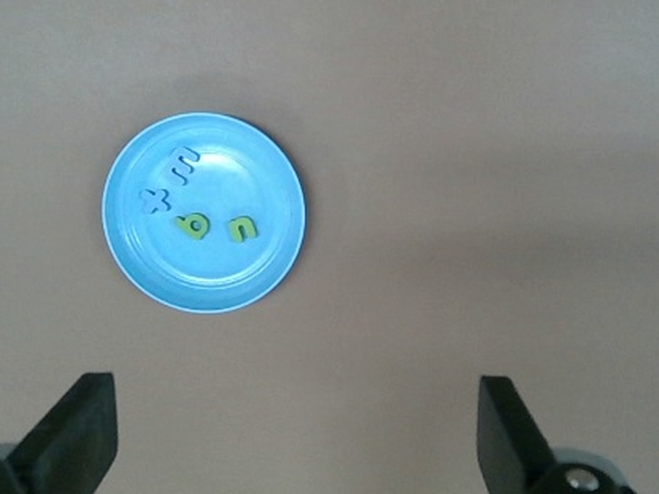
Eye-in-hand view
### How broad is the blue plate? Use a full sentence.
The blue plate is roughly 199 mm across.

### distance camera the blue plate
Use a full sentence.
The distance between the lens and the blue plate is 619 mm.

